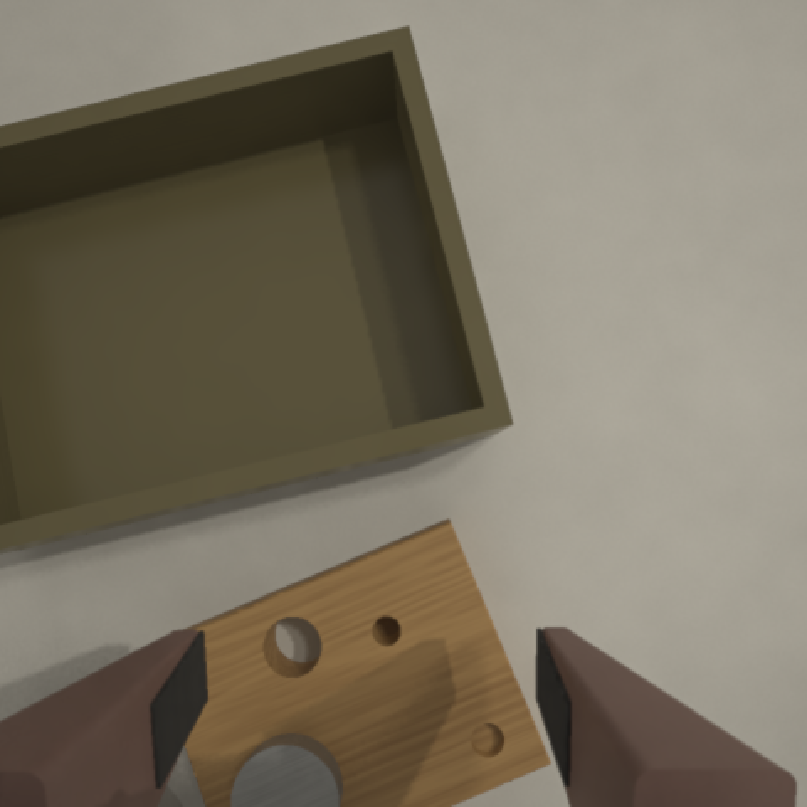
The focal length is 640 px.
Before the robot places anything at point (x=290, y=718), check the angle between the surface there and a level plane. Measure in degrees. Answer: Around 0 degrees
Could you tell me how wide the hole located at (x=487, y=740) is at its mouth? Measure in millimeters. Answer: Around 9 millimetres
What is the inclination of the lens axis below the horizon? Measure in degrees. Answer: Around 83 degrees
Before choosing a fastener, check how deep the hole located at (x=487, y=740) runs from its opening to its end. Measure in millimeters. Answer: Around 4 millimetres
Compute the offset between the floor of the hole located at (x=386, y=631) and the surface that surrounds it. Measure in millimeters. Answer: Around 12 millimetres
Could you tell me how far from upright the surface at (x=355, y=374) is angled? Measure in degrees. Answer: Around 90 degrees
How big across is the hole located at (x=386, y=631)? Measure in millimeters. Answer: Around 8 millimetres
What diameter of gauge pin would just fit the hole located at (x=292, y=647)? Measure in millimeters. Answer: Around 16 millimetres
